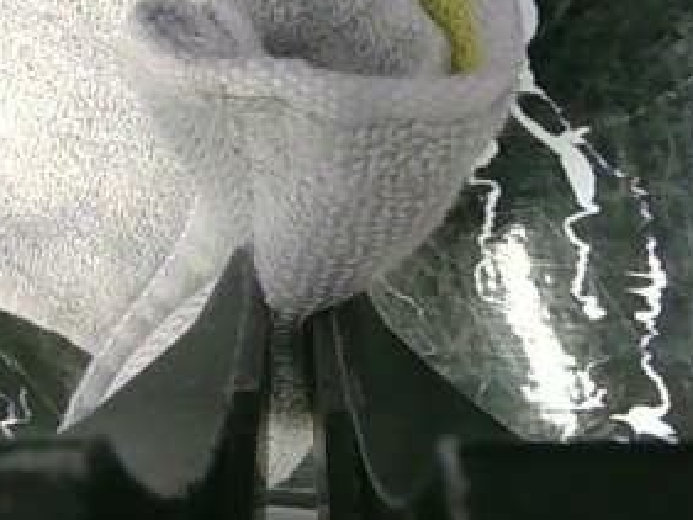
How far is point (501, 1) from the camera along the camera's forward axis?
4.59 inches

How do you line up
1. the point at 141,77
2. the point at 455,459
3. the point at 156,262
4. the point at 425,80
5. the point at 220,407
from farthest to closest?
1. the point at 156,262
2. the point at 141,77
3. the point at 425,80
4. the point at 220,407
5. the point at 455,459

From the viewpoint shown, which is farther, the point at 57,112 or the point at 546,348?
the point at 546,348

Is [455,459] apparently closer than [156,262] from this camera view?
Yes

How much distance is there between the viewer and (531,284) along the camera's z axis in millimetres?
165

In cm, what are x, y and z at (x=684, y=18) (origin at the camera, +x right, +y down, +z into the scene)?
(4.3, -3.1, 12.1)

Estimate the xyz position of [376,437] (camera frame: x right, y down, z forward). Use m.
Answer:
(0.002, 0.014, 0.081)

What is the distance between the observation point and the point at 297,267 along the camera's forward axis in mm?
123

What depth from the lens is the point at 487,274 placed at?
6.54 inches

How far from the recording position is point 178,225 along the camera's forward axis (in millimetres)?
166

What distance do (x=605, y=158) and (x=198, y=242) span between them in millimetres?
68

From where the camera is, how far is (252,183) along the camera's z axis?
0.129 metres

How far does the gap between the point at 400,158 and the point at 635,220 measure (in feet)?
0.169

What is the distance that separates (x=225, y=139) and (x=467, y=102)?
0.035 m

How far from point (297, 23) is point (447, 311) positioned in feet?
0.230

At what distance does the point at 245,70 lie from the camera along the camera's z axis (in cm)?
11.9

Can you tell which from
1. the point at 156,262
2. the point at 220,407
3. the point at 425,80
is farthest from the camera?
the point at 156,262

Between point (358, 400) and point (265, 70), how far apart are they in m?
0.046

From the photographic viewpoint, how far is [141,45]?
13.1 cm

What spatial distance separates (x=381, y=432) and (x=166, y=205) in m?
0.090

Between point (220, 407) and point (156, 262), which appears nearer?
point (220, 407)

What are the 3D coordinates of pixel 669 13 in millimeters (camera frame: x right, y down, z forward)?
(41, -31, 121)

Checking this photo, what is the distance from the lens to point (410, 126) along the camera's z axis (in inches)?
4.39
